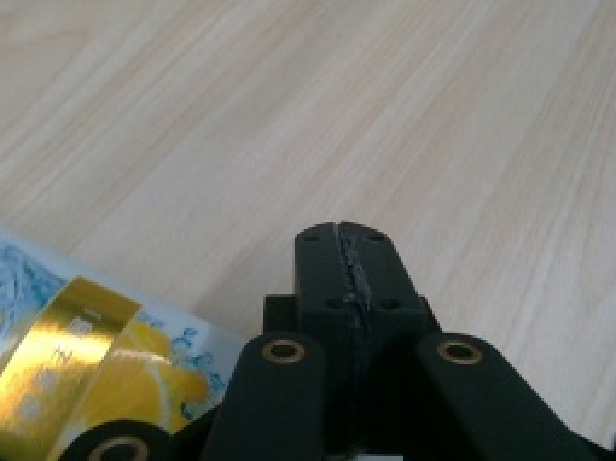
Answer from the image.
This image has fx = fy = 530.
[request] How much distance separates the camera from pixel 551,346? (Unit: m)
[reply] 0.141m.
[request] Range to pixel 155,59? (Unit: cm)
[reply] 15.9cm.
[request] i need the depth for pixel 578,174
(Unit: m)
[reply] 0.167m.
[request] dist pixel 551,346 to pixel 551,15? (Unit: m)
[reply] 0.127m.
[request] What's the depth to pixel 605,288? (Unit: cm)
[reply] 15.1cm.
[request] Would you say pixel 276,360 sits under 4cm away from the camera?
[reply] No.
